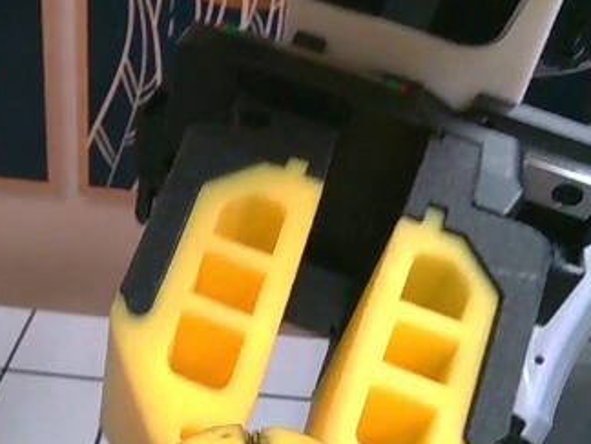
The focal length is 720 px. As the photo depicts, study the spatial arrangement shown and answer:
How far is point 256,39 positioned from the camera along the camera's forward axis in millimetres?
144

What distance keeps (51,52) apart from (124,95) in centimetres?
8.0

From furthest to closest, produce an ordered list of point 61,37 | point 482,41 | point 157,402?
point 61,37, point 482,41, point 157,402

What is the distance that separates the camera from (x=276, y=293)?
0.117 meters

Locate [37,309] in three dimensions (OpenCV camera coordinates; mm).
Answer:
(-261, 89, 714)

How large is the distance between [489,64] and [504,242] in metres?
0.039

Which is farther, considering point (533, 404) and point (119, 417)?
point (533, 404)

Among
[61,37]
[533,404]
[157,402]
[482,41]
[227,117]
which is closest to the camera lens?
[157,402]

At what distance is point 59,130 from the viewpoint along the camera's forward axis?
70.2 cm

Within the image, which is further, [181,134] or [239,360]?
[181,134]

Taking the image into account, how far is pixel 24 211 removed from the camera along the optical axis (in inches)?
29.05

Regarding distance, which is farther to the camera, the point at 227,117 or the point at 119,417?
the point at 227,117

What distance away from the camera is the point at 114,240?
75.5cm

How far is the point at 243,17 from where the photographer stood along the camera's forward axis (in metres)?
0.654

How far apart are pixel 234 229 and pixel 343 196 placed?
1.34 inches

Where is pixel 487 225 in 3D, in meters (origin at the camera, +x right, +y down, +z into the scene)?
(0.033, 0.001, 0.129)

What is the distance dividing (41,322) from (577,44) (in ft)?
1.931

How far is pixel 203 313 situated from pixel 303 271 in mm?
56

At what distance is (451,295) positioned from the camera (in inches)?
5.00

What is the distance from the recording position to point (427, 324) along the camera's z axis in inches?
4.69

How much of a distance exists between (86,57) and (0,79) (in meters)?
0.090

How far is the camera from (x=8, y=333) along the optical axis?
0.676 metres

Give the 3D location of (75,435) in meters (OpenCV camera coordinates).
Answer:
(-0.178, 0.173, 0.576)
